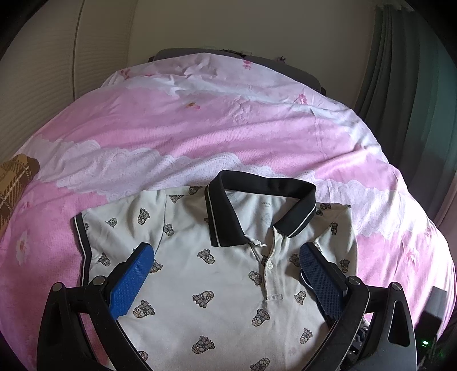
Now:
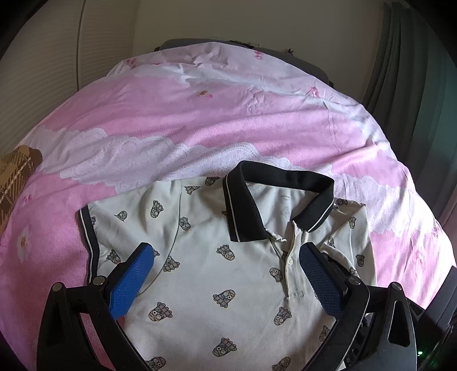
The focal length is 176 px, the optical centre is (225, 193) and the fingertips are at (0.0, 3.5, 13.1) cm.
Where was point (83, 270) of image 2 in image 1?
[76, 271]
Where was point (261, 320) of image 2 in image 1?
[240, 321]
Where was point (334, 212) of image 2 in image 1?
[316, 217]
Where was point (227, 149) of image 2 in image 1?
[210, 159]
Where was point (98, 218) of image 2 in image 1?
[90, 224]
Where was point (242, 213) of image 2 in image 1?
[222, 219]
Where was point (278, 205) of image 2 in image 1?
[259, 212]
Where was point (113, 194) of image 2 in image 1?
[104, 202]
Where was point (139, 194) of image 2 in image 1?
[128, 203]
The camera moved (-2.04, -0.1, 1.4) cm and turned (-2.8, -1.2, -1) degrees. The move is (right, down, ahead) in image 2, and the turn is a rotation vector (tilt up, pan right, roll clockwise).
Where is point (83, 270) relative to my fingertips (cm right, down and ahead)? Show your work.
Match in image 1: (76, 271)
Lens distortion: too large to triangulate
Depth ≈ 13.6 cm
Right of the camera ≈ -16.2 cm
Down from the camera ≈ 8.7 cm
From the fingertips = (right, down, depth) − fingertips = (-16.2, 8.7, 13.6) − (0.0, 3.5, 13.1) = (-16.2, 5.2, 0.5) cm
If I closed now, would that point be between the fingertips? no
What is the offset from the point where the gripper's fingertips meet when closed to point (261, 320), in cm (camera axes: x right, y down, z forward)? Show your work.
Match in image 1: (240, 321)
Lens distortion: too large to triangulate
Depth ≈ 14.0 cm
Right of the camera ≈ 3.6 cm
Down from the camera ≈ 12.7 cm
From the fingertips = (right, down, depth) − fingertips = (3.6, 12.7, 14.0) − (0.0, 3.5, 13.1) = (3.6, 9.2, 0.9) cm
If I closed now, would that point be between the fingertips? no
